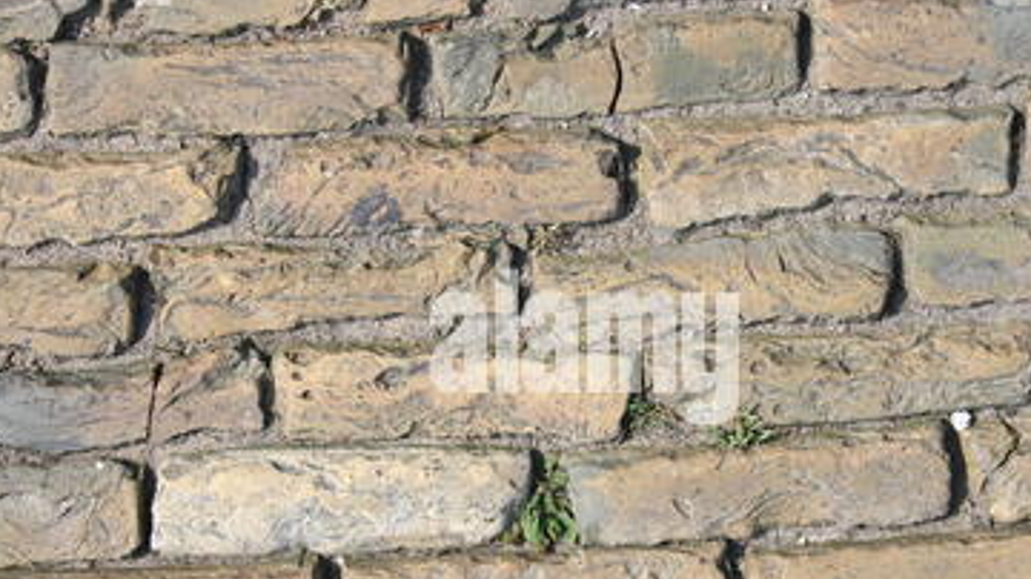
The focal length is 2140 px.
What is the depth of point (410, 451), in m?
1.166
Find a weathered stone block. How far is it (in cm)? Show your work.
Location: (757, 488)
Edges: (574, 500), (949, 474)
Apparent size = sqrt((949 - 574)^2 + (500 - 474)^2) = 376 px
Real size: about 20.5 cm
Distance from the camera = focal length * real size / apparent size = 2140 * 20.5 / 376 = 116.7 cm
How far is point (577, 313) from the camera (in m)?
1.167
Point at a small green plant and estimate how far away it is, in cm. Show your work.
Location: (545, 511)
Edges: (536, 546), (559, 465)
Apparent size = sqrt((559 - 536)^2 + (546 - 465)^2) = 84 px
Real size: about 4.6 cm
Distance from the camera = focal length * real size / apparent size = 2140 * 4.6 / 84 = 117.2 cm
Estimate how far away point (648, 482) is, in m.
1.167
